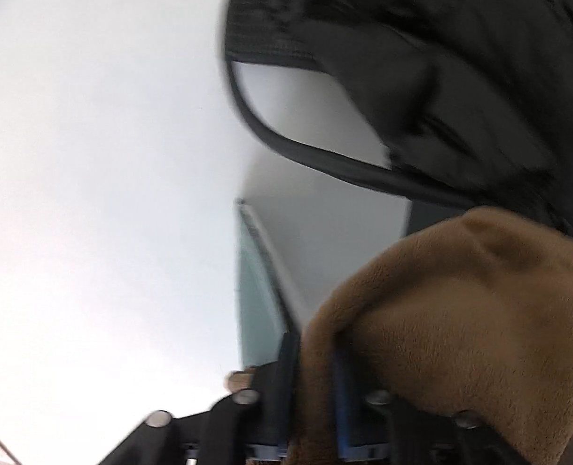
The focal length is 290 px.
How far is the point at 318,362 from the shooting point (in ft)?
0.30

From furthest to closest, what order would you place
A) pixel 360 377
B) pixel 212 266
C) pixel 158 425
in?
1. pixel 212 266
2. pixel 360 377
3. pixel 158 425

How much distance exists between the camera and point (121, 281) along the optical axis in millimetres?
537

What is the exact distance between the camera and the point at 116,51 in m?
0.38

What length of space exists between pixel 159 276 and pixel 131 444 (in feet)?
1.82

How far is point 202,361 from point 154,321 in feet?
0.57

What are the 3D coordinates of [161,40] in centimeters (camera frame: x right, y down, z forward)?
(-22.5, -34.2, 39.6)

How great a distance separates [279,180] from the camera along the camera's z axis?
1.689 ft

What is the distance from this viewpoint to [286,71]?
1.365ft

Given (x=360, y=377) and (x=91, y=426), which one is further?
(x=91, y=426)

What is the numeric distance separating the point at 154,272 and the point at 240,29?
481 mm

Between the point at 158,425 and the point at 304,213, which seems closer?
the point at 158,425

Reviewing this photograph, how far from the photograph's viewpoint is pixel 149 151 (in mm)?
470

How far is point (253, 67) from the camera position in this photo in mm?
406

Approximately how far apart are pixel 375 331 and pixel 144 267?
547 mm

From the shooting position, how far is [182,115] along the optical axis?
1.521 ft

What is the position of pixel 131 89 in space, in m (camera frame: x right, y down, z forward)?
(-0.276, -0.257, 0.417)

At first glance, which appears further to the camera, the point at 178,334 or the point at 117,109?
the point at 178,334

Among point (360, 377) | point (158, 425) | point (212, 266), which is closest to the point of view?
point (158, 425)

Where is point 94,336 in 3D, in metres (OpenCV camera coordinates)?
(-0.469, 0.233, 0.556)

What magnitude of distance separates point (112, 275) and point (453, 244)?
610 mm

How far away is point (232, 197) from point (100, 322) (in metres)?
0.42

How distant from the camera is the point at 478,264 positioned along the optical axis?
105 millimetres
